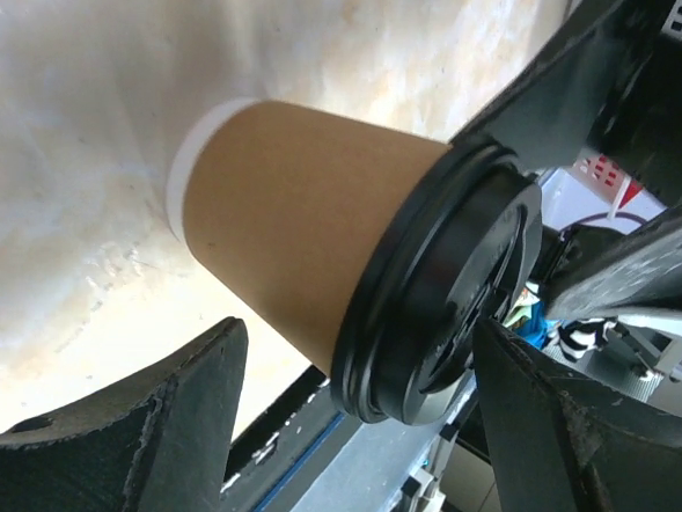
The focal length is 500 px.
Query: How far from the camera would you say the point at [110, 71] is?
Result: Around 13.3 centimetres.
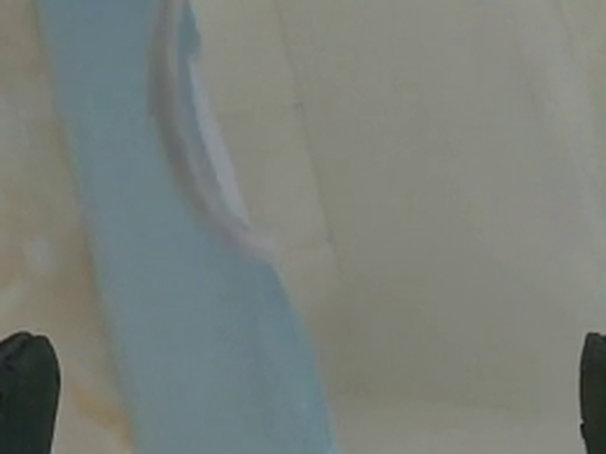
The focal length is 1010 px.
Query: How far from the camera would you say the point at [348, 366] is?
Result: Around 46.3 centimetres.
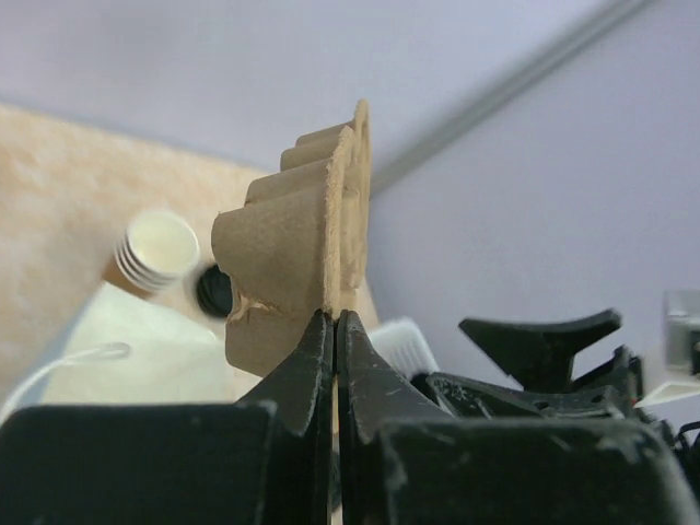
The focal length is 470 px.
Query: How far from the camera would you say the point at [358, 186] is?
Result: Around 18.1 centimetres.
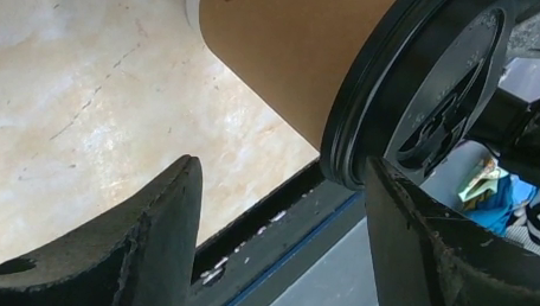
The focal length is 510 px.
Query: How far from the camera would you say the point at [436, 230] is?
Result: Around 9.1 centimetres.
